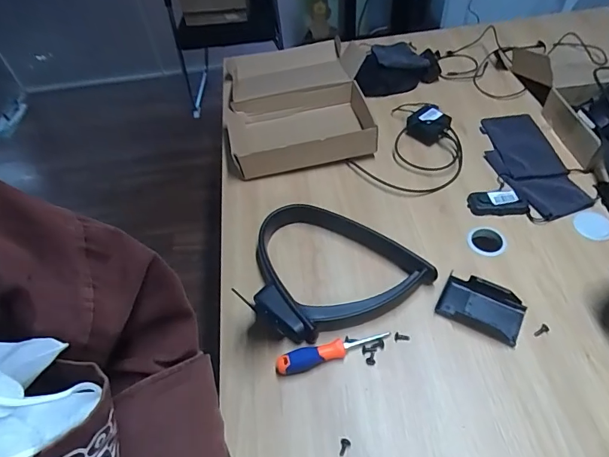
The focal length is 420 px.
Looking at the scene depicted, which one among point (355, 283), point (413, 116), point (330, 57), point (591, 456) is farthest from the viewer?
point (330, 57)

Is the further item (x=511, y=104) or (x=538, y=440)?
(x=511, y=104)

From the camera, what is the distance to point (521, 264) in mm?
745

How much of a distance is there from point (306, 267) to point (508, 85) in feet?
2.43

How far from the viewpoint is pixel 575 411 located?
1.945 ft

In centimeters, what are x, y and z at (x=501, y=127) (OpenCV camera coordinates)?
(47.0, -24.1, 100.0)

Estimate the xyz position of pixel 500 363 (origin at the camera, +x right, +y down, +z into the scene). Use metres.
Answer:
(0.300, 0.207, 0.642)

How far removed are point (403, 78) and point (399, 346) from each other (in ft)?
2.43

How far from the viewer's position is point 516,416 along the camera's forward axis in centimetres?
59.5

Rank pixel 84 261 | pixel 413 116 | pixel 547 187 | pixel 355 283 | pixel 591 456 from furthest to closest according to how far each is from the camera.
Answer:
pixel 413 116 > pixel 547 187 > pixel 355 283 > pixel 591 456 > pixel 84 261

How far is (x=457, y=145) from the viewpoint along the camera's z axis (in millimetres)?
946

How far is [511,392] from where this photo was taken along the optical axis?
0.62 metres

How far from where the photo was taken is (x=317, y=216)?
0.82 m

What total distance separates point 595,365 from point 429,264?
11.05 inches

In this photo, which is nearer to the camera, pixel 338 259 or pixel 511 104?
pixel 338 259

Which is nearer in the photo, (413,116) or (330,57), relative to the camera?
(413,116)

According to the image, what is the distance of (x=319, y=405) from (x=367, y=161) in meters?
0.55

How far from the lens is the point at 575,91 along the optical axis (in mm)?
992

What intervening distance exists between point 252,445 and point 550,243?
0.64m

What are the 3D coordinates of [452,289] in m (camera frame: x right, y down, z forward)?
(0.255, 0.106, 0.722)

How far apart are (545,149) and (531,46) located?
45.7 centimetres

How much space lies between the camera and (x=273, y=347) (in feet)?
2.25

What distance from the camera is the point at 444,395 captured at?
0.62 meters
